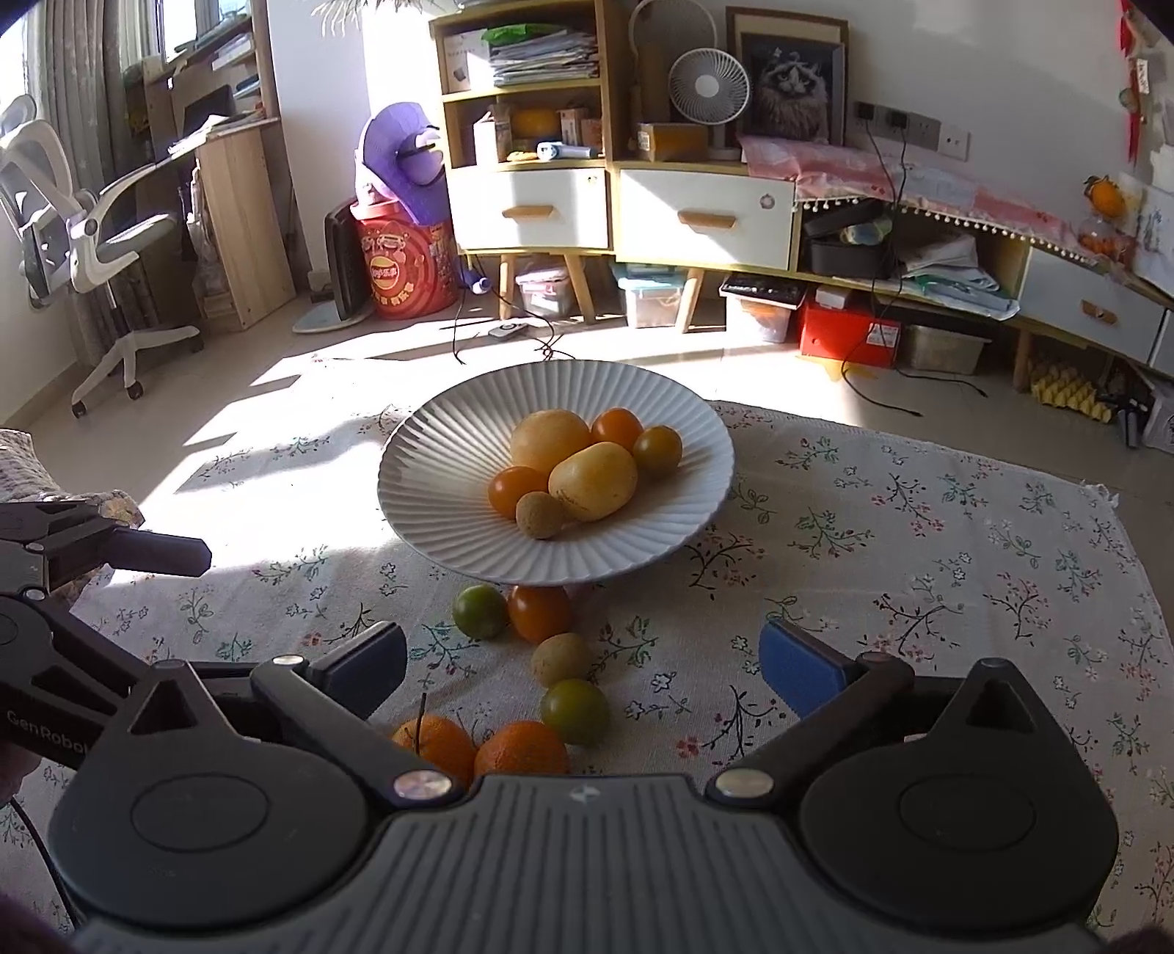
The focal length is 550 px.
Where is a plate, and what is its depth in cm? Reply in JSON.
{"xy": [442, 459], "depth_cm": 33.4}
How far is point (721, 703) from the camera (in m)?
0.222
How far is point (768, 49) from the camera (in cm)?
86.0
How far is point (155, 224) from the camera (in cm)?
115.1
